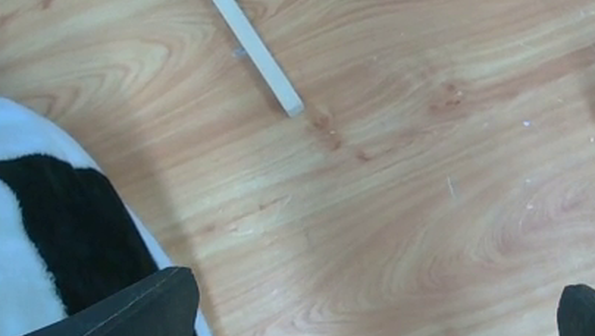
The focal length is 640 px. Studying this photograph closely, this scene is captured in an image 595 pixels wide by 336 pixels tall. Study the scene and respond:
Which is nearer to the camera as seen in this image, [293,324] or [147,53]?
[293,324]

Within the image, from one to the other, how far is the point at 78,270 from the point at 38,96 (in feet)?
0.68

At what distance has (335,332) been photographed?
1.390 ft

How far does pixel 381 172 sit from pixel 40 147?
211 millimetres

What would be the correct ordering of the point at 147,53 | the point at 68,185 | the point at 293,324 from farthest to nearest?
the point at 147,53 > the point at 293,324 > the point at 68,185

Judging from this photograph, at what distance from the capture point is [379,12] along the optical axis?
44.7cm

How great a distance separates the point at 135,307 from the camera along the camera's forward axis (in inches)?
4.64

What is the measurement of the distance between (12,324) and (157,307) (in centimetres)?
13.3

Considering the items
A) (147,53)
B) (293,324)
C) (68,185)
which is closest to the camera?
(68,185)

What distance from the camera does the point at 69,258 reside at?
0.29 meters

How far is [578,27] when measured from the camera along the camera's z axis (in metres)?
0.43

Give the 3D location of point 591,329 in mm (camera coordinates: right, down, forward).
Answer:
(58, 32, 118)

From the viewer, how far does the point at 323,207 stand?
434 mm

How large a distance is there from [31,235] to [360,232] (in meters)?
0.22

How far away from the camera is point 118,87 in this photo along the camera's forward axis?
455 millimetres

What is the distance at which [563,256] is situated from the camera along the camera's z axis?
416mm

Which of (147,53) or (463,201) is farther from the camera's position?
(147,53)

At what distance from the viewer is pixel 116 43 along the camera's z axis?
0.46 meters

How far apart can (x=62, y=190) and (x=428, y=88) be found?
244 mm

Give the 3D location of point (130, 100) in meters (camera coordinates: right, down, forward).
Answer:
(-0.112, -0.045, 0.454)

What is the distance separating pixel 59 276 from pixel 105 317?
17.8cm

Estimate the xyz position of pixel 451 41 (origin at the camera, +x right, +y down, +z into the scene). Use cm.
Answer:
(10.8, -8.8, 44.0)

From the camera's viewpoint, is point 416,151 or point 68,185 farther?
point 416,151
